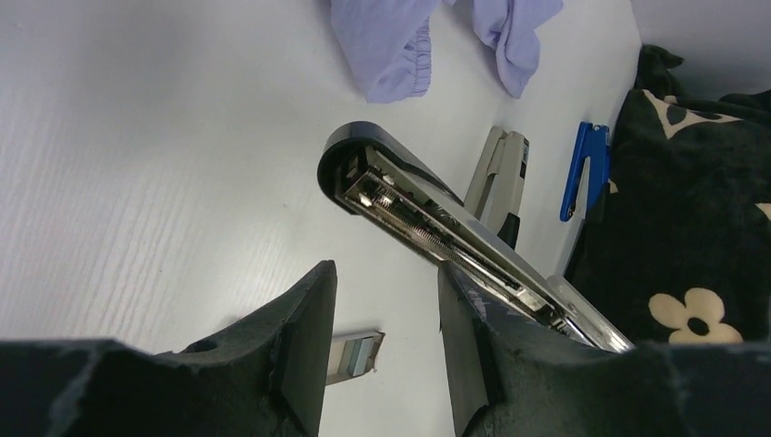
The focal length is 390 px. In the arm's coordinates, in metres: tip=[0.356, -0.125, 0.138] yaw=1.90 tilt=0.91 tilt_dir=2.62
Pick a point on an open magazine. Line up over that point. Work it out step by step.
Open magazine: at (408, 218)
Where the gripper would land: (239, 200)
Error right in the picture ≈ 0.008 m
Error up in the picture ≈ 0.020 m, ignoring height (the point only appears below the landing spot because of the viewpoint)
Picture right, in the arm's axes = (cos(yaw), sin(yaw)) = (cos(1.90), sin(1.90)) = (-0.323, 0.946)
Picture up, in the arm's axes = (-sin(yaw), cos(yaw)) = (-0.946, -0.323)
Move = error right * picture right + error up * picture up = 0.008 * (-0.323, 0.946) + 0.020 * (-0.946, -0.323) = (-0.022, 0.001) m
Target = tip + move = (0.356, -0.125) + (-0.022, 0.001) = (0.334, -0.124) m
Distance to move = sqrt((-0.022)^2 + 0.001^2) = 0.022 m
Already lined up (within 0.02 m)? 0.022 >= 0.02, so no
